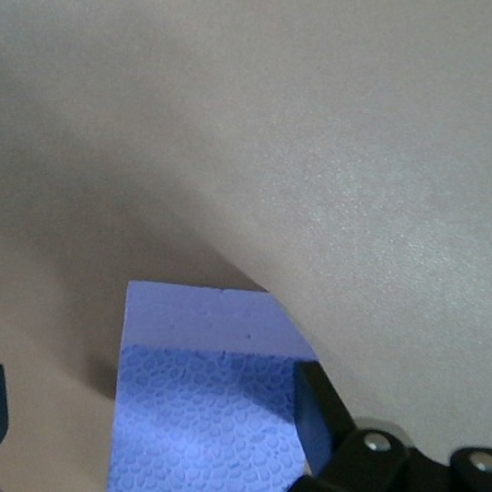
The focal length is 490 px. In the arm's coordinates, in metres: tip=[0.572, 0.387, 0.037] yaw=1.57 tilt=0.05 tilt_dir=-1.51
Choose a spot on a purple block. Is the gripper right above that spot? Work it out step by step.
Purple block: at (212, 391)
Where the gripper would land: (150, 368)
Offset right in the picture ~ 0.020 m
Offset up in the picture ~ 0.003 m
Picture right, in the arm's axes = (cos(yaw), sin(yaw)) = (cos(1.57), sin(1.57)) = (0.001, 1.000)
Picture up, in the arm's axes = (-sin(yaw), cos(yaw)) = (-1.000, 0.001)
Move = offset right * picture right + offset up * picture up = 0.020 * (0.001, 1.000) + 0.003 * (-1.000, 0.001) = (-0.003, 0.020) m
Goal = tip + move = (0.572, 0.387) + (-0.003, 0.020) = (0.569, 0.407) m
Distance to move = sqrt((-0.003)**2 + 0.020**2) = 0.02022 m
Lined up (within 0.02 m)? 0.02022 >= 0.02, so no
